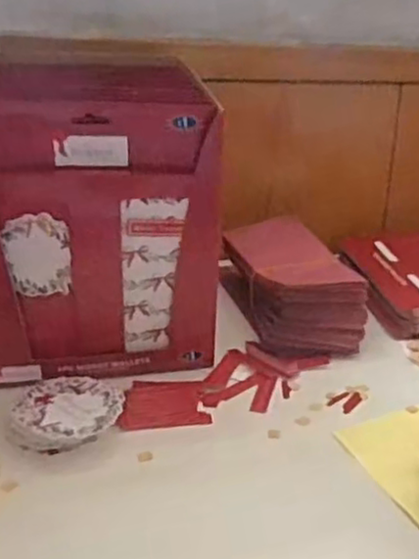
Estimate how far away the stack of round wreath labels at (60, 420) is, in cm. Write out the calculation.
Edge pixels: (9, 425), (124, 401)
Real size ~ 9.3 cm
Size in the image = sqrt((124 - 9)**2 + (425 - 401)**2) = 117 px
Focal length ~ 670 px
Depth = focal length * real size / size in the image = 670 * 9.3 / 117 = 53.3 cm
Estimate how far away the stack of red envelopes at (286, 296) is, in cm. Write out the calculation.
Edge pixels: (222, 283), (366, 284)
Real size ~ 15.4 cm
Size in the image = sqrt((366 - 222)**2 + (284 - 283)**2) = 144 px
Depth = focal length * real size / size in the image = 670 * 15.4 / 144 = 71.7 cm
